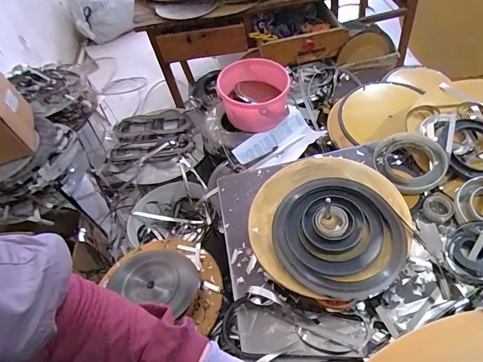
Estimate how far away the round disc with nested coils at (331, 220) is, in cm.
61.0
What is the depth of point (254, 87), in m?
0.949
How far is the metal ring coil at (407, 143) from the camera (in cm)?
70.4
